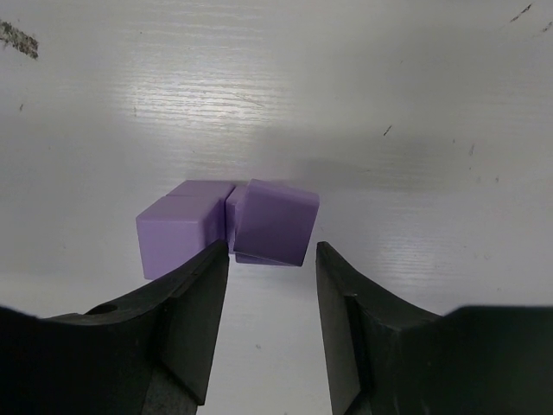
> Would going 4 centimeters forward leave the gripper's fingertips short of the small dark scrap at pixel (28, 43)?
yes
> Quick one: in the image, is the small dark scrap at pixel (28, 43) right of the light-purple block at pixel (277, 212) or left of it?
left
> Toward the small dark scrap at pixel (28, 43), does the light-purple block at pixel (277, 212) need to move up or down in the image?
up
